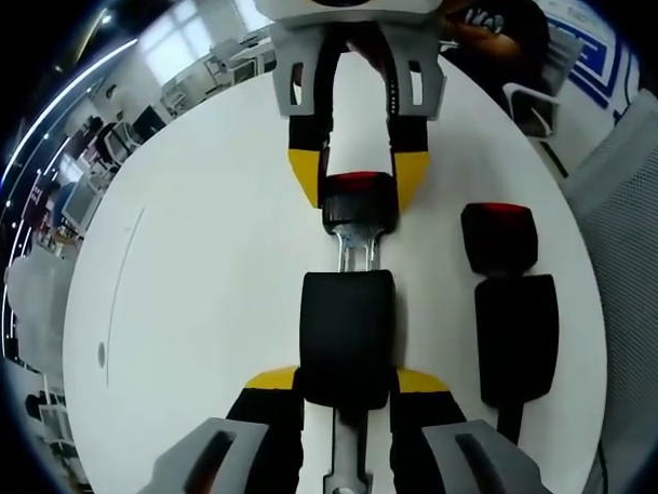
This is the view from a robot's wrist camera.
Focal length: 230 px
Q1. How far back from the lens is the point at column 242, row 149? Use a full sentence.
A1. The depth of the point at column 242, row 149 is 25.6 cm.

Q2. At what distance from the camera does the point at column 372, row 295 appear? Use a full sentence.
A2. The photo places the point at column 372, row 295 at a depth of 11.0 cm.

Q3. Note to self: check how much farther the point at column 256, row 112 is from the camera than the point at column 276, row 148. Use a full sentence.
A3. The point at column 256, row 112 sits deeper in the scene than the point at column 276, row 148, by 7.0 cm.

Q4. depth from camera for the point at column 229, row 127
Use a full sentence.
A4. The photo places the point at column 229, row 127 at a depth of 30.7 cm.

